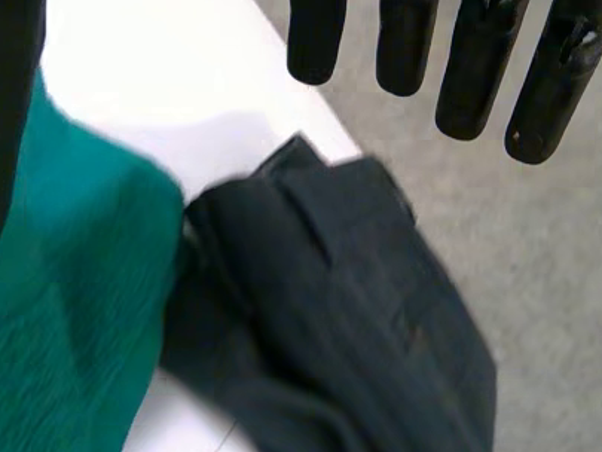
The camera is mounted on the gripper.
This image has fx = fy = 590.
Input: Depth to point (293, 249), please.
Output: I'd estimate 10.4 in.
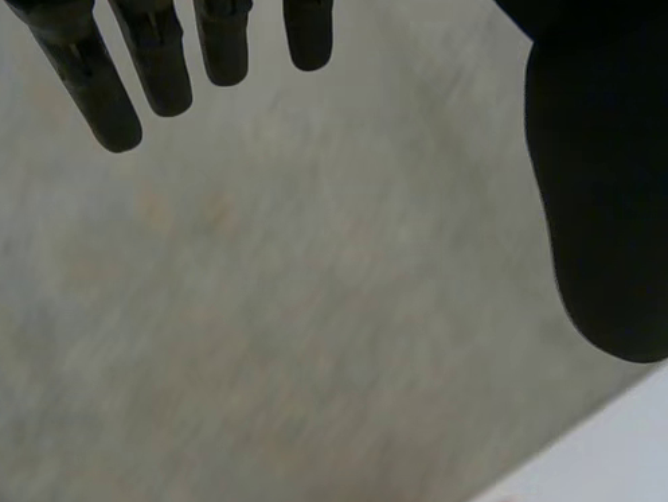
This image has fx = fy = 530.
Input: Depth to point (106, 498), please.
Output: I'd estimate 19.8 in.
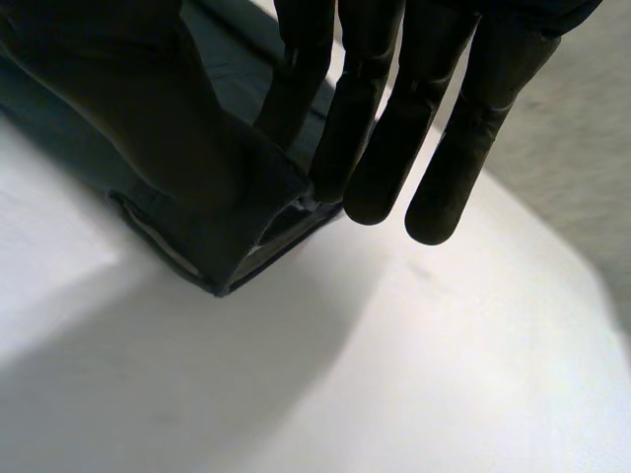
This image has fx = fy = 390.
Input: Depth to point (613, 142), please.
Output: I'd estimate 20.1 in.
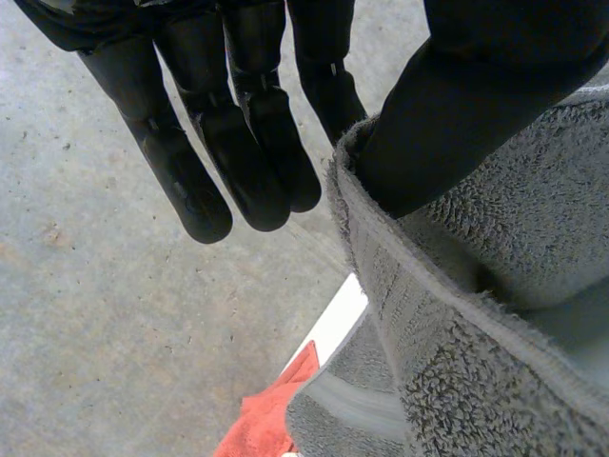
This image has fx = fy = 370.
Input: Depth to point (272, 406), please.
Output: I'd estimate 17.5 in.
